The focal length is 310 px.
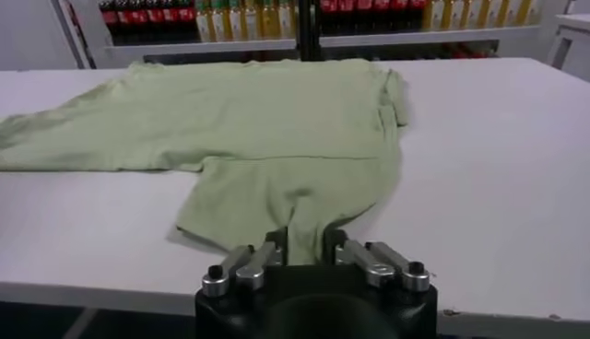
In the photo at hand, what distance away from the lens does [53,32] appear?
205.6 centimetres

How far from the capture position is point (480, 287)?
0.735 ft

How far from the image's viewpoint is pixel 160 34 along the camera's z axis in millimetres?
1502

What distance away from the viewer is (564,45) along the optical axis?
1.08 metres

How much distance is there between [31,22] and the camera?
201.4 cm
